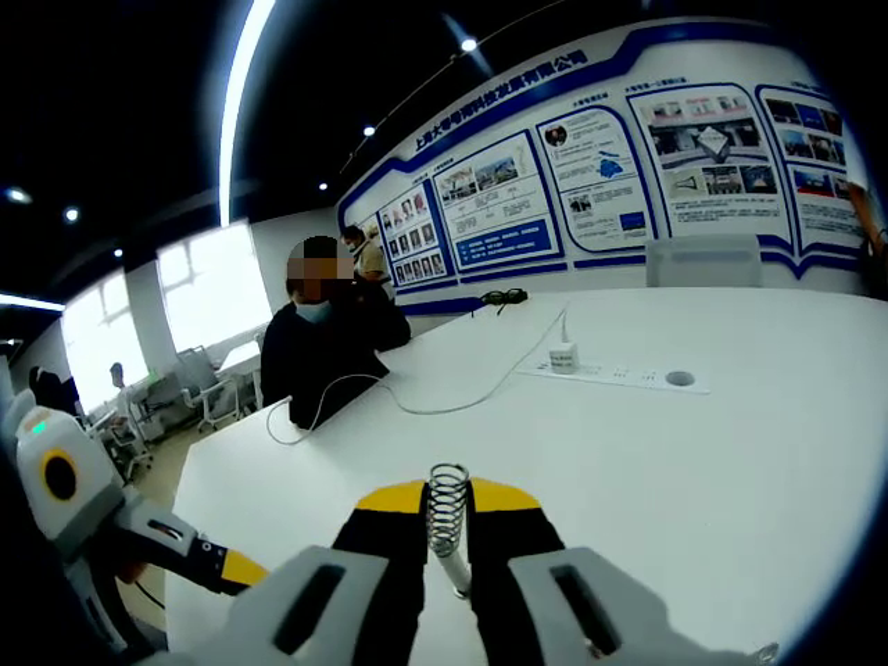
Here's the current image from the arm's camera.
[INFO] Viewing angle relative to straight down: 78 deg
